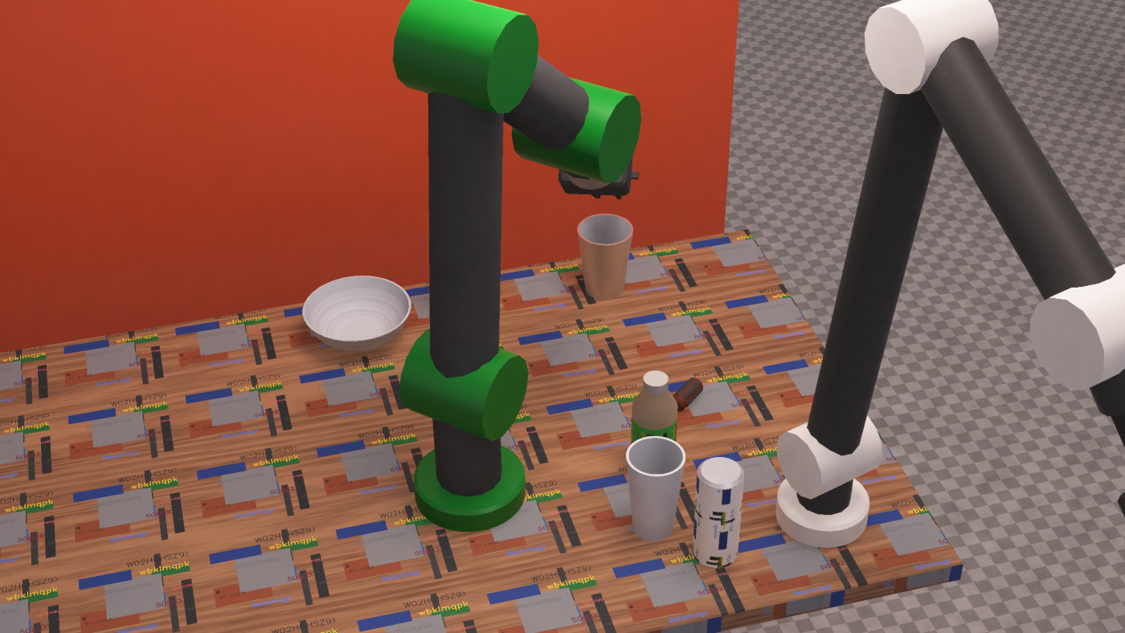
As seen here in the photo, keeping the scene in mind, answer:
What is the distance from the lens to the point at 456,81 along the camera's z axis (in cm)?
167.7

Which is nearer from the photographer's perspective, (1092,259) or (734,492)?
(1092,259)

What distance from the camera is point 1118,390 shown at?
4.625 feet

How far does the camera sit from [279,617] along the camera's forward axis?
1897mm

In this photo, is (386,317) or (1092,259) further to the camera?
(386,317)

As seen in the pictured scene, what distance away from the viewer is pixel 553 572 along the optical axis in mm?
1950

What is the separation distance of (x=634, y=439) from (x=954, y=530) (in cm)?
126.8

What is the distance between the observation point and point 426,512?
2.01 meters

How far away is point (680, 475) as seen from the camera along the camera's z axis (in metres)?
1.93

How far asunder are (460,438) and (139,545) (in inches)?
16.06

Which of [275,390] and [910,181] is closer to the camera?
[910,181]

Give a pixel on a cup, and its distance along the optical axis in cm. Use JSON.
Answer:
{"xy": [604, 254], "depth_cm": 230.7}

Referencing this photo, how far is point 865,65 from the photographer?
4.51m

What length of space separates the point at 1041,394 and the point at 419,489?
5.977 feet

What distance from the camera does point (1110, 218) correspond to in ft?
12.88

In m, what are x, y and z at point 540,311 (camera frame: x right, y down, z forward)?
(-0.031, -0.007, 2.347)

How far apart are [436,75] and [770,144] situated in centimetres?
259.6

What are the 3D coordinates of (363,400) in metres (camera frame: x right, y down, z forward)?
(-0.261, 0.110, 2.196)
